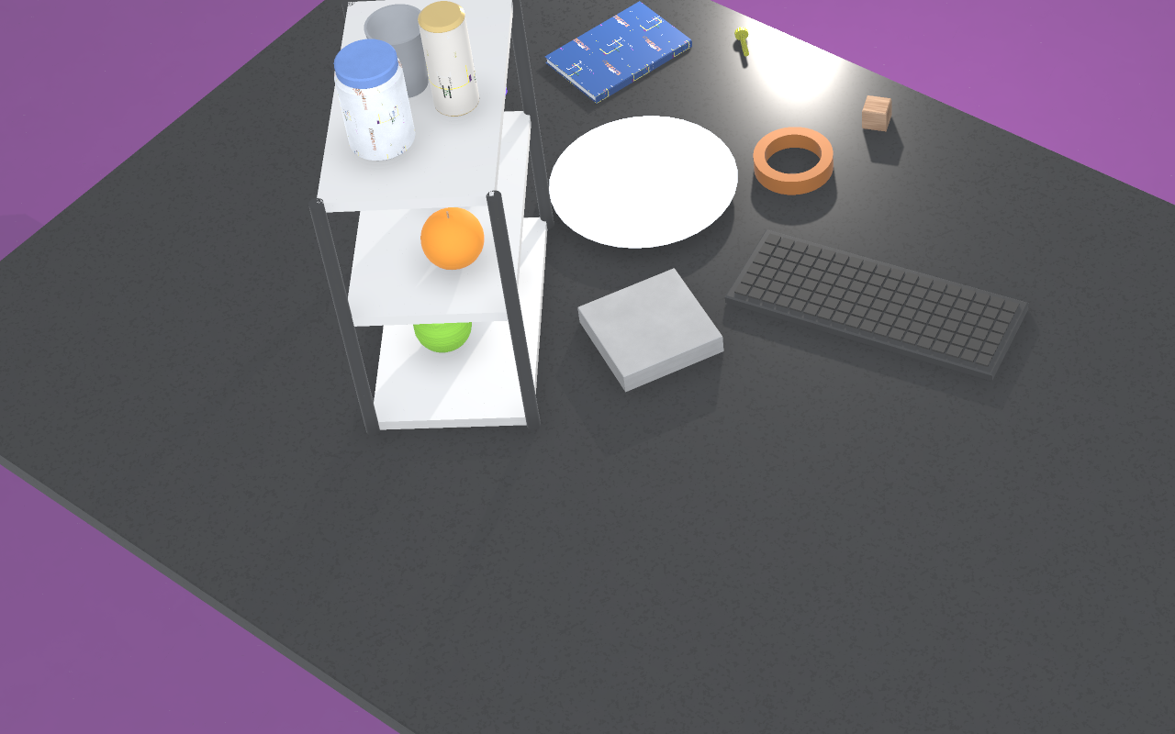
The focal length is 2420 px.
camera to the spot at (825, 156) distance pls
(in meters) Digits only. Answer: 3.2
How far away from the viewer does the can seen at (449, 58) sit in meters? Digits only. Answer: 2.7
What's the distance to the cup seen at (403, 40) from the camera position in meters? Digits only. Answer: 2.8
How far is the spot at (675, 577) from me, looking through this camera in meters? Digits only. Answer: 2.8
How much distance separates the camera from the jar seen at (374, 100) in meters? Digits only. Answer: 2.7
